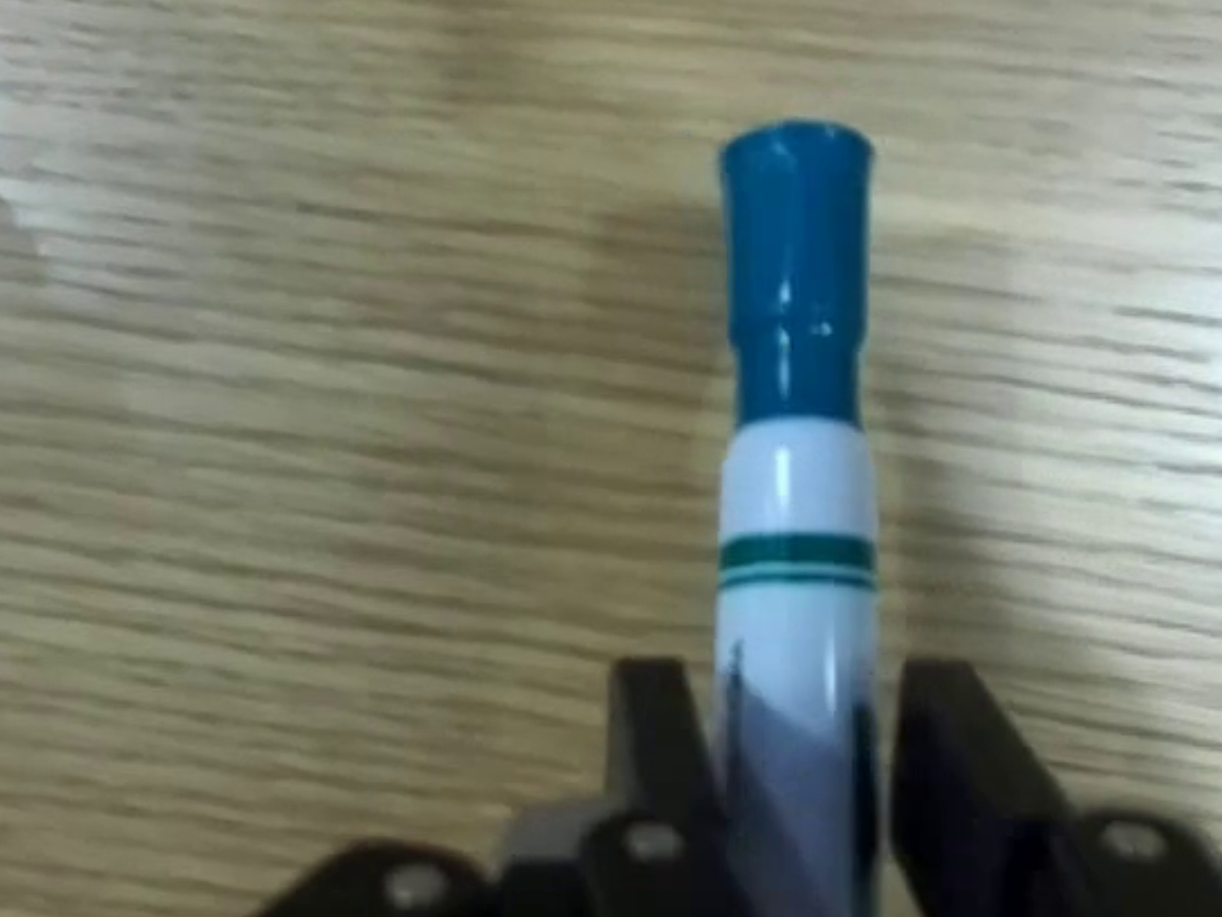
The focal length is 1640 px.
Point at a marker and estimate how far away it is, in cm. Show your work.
Pixel: (799, 167)
Opposite edges: (717, 586), (874, 586)
Size in pixels = 874 - 717 = 157 px
Physical size ≈ 1.6 cm
Distance from the camera = focal length × physical size / size in pixels = 1640 × 1.6 / 157 = 16.7 cm
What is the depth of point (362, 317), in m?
0.233
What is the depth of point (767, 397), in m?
0.180
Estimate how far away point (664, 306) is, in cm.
22.8
